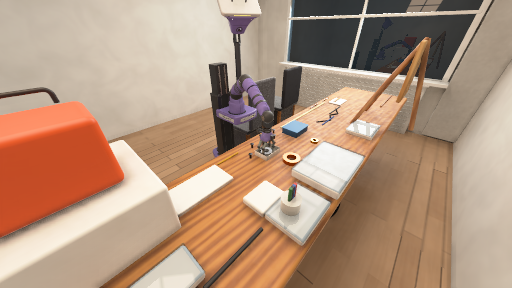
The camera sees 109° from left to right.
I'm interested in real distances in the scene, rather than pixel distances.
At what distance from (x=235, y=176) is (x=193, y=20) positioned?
3273 millimetres

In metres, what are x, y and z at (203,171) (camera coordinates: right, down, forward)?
(-0.312, 0.164, 1.088)

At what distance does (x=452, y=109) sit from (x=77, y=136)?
12.849 feet

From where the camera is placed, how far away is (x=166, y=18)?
2.867 m

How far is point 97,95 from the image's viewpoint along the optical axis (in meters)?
2.589

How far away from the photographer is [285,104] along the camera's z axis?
108.46 inches

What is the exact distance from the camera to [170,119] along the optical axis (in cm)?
350.6

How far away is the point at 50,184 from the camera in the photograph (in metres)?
0.536

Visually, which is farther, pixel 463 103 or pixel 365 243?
pixel 463 103

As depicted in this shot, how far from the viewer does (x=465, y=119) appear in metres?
2.538

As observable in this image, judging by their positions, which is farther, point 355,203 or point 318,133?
point 355,203

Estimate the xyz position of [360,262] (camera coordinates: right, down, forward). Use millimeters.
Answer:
(788, 893, 1378)

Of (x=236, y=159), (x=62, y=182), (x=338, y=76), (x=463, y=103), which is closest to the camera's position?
(x=62, y=182)

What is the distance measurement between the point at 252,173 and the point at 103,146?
0.719m

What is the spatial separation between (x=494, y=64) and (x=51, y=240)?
13.169 feet

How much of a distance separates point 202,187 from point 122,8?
9.662ft

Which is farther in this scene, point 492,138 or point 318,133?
point 492,138

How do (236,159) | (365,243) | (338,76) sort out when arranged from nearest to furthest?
(236,159)
(365,243)
(338,76)

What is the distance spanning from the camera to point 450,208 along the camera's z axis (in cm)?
178.8

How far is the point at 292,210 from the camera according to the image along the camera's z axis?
793 mm

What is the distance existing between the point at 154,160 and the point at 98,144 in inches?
81.13

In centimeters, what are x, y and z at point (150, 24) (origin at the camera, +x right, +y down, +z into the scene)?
(-158.4, -179.4, 274.4)

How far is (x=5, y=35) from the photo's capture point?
1.884 m
